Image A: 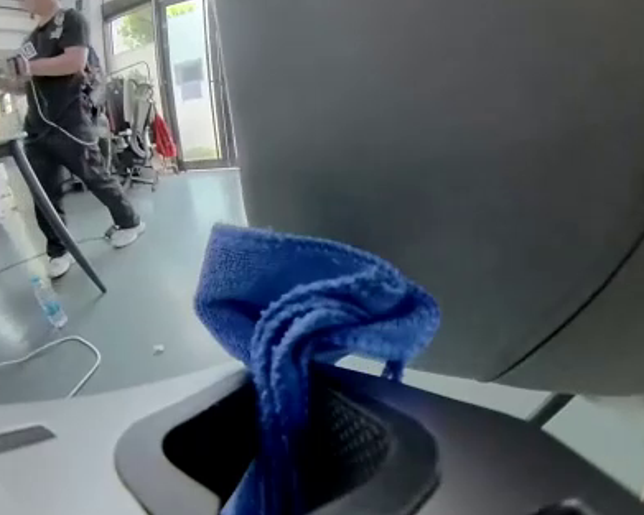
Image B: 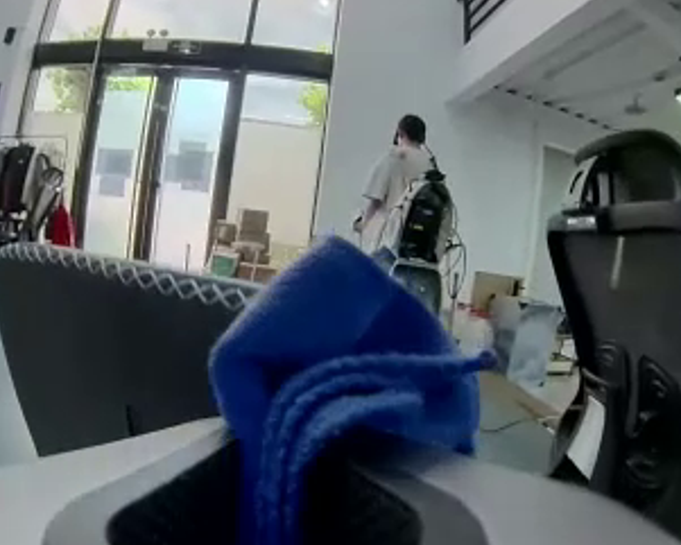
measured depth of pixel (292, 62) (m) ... 3.07
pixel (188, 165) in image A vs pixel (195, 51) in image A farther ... pixel (188, 165) in image A
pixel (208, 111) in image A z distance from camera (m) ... 2.72
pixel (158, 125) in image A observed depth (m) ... 2.35
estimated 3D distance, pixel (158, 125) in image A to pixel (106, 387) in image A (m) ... 2.98
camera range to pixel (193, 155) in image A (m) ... 3.02
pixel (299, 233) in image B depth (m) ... 3.36
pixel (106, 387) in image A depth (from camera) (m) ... 0.53
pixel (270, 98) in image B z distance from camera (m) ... 3.13
